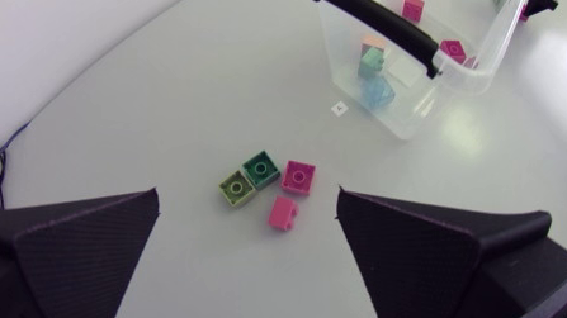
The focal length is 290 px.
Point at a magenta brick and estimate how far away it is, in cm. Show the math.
Pixel: (286, 208)
Edges: (278, 228), (289, 198)
Apparent size = √((289 − 278)² + (228 − 198)²) = 32 px
Real size ≈ 3.3 cm
Distance = focal length × real size ÷ apparent size = 290 × 3.3 ÷ 32 = 29.9 cm
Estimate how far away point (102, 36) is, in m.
0.49
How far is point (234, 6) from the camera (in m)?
0.48
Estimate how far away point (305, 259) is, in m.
0.28
